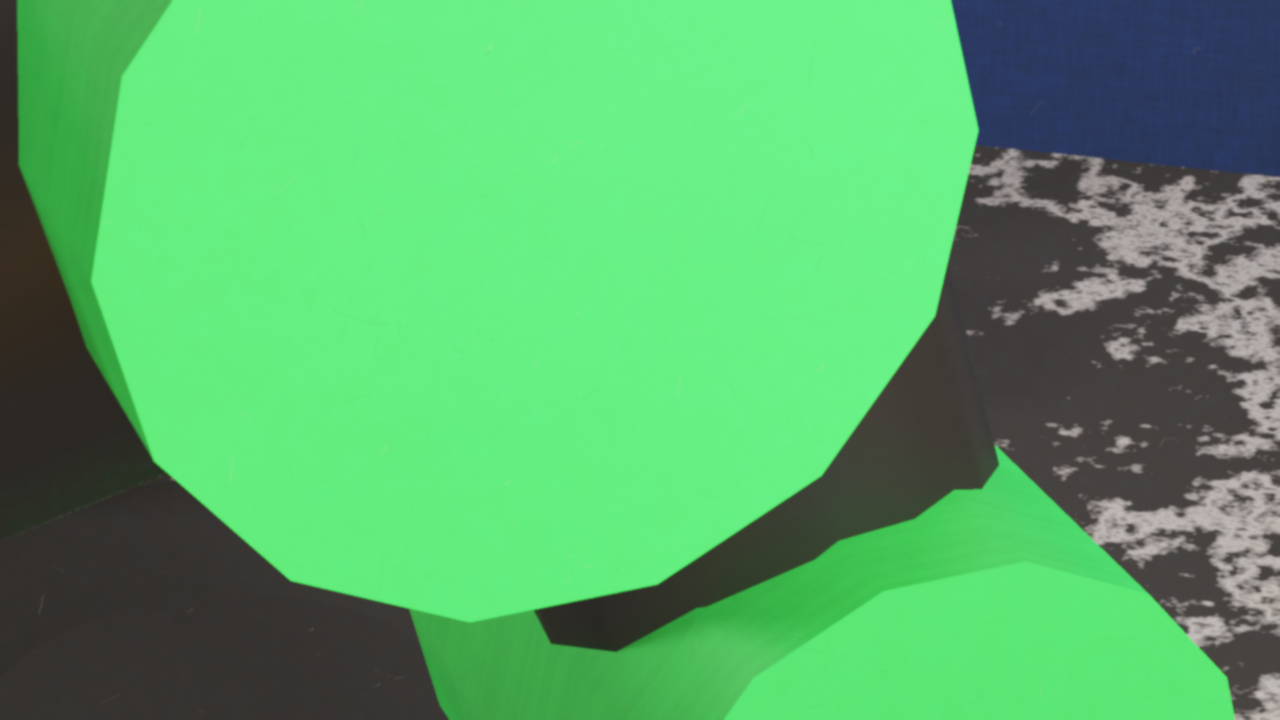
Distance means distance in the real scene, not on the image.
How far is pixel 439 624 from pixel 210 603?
0.348m

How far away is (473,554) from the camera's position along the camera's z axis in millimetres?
449

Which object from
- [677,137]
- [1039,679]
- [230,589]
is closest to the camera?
[677,137]

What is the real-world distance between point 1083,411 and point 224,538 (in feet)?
0.805

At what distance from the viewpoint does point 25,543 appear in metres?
1.018

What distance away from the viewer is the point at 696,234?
442 millimetres

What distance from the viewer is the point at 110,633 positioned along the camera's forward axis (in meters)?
0.995

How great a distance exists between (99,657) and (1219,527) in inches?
11.56

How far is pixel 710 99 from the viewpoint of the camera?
1.429 ft

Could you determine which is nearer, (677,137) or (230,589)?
(677,137)

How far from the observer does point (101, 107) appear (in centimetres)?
41.6

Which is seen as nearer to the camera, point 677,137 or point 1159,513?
point 677,137

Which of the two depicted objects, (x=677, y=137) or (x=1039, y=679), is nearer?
(x=677, y=137)

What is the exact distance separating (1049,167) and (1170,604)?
280 mm

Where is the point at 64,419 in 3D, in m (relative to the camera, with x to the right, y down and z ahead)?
(-0.067, 0.007, 0.461)

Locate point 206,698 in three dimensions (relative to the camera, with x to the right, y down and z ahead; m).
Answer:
(-0.106, 0.083, 0.964)

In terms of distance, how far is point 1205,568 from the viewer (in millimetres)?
1016

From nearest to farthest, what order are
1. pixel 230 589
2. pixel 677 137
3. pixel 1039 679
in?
pixel 677 137, pixel 1039 679, pixel 230 589

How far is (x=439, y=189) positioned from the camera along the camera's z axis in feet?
1.404

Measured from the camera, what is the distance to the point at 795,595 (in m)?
0.587

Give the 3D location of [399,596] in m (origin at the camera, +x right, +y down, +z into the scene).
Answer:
(-0.027, 0.027, 0.447)

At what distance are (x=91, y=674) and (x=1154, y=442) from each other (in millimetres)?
301

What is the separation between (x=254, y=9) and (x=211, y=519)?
627 millimetres
